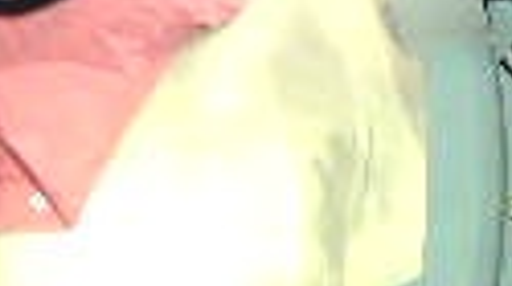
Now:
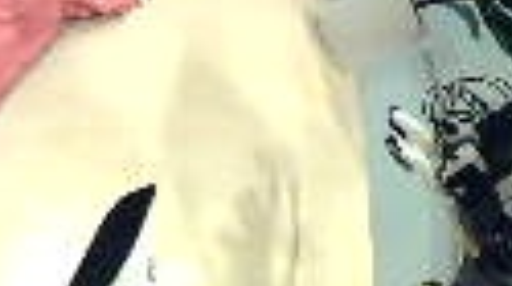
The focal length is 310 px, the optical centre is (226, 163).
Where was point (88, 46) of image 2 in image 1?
[202, 60]
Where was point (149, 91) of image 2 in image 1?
[252, 97]
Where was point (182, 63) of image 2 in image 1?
[277, 66]
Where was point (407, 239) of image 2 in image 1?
[457, 220]
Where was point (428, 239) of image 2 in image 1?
[476, 222]
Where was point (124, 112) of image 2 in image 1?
[233, 118]
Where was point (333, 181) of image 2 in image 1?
[398, 168]
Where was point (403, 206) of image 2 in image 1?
[456, 187]
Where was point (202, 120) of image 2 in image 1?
[294, 119]
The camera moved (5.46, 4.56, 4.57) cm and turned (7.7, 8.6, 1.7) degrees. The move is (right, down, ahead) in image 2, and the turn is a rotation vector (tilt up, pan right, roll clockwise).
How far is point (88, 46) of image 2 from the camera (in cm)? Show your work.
Match in image 1: (202, 60)
Lens distortion: too large to triangulate
Depth by eye ≈ 26.7 cm
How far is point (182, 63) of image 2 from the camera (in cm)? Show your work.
Match in image 1: (277, 66)
Lens distortion: small
With the camera's turn undone = (277, 66) rotated by (-7.7, -8.6, -1.7) degrees = (227, 110)
Parallax in y = 110 − 63 = 47 px
Pixels from centre = 110 − 163 = -53 px
Depth = (focal length × move down − pixels from centre × move ahead) ÷ parallax = (310 × 4.56 − (-53) × 4.57) ÷ 47 = (1413.6 − (-242.21)) ÷ 47 = 1655.81 ÷ 47 = 35.2 cm
